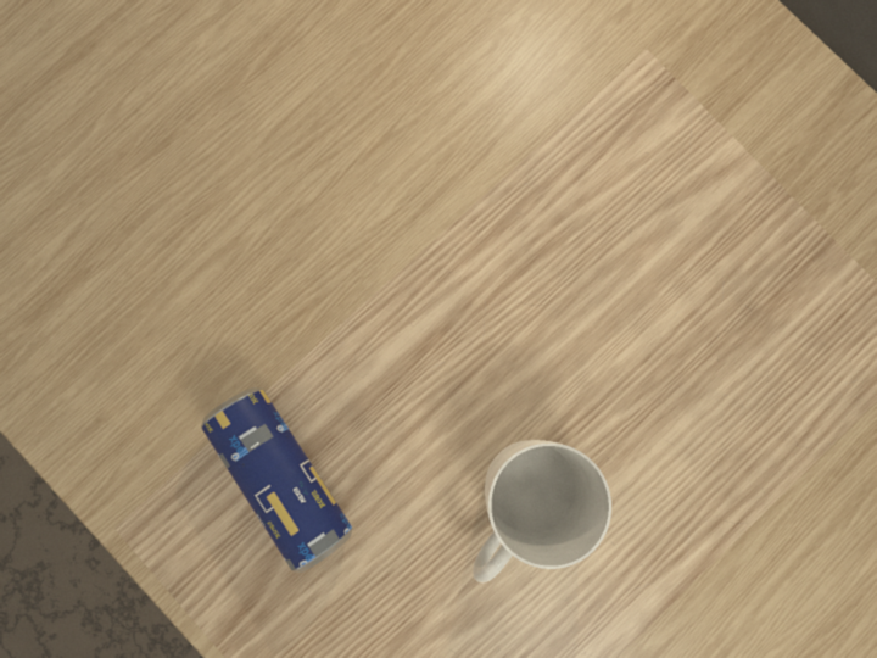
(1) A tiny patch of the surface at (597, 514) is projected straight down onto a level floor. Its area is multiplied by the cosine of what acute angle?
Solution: 88 degrees.
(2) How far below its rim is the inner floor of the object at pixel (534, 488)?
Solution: 3 inches.
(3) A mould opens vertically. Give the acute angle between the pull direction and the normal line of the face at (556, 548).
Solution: 87 degrees.
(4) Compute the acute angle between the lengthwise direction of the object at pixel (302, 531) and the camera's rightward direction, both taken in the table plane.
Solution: 56 degrees.
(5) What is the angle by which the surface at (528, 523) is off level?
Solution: 0 degrees.
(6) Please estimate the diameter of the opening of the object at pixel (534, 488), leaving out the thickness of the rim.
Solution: 3 inches.
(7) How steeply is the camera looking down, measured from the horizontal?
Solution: 85 degrees.
